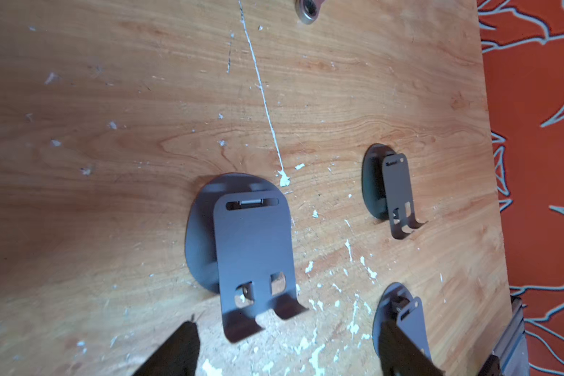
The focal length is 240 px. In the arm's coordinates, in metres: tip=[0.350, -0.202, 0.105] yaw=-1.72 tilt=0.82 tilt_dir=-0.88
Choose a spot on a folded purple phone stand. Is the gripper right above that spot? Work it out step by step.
Folded purple phone stand: pixel (252, 248)
Where the gripper would land: (224, 293)
Error right in the picture ≈ 0.019 m
Error up in the picture ≈ 0.024 m
Picture right, in the arm's axes = (cos(yaw), sin(yaw)) = (cos(-1.72), sin(-1.72)) = (-0.149, -0.989)
Picture up, in the arm's axes = (-sin(yaw), cos(yaw)) = (0.989, -0.149)
Move = error right × picture right + error up × picture up = 0.019 × (-0.149, -0.989) + 0.024 × (0.989, -0.149) = (0.021, -0.022) m
Target = tip + move = (0.350, -0.202) + (0.021, -0.022) = (0.371, -0.224) m
Length of the move = √(0.021² + (-0.022)²) = 0.030 m
Lined up (within 0.02 m)? 0.030 ≥ 0.02, so no
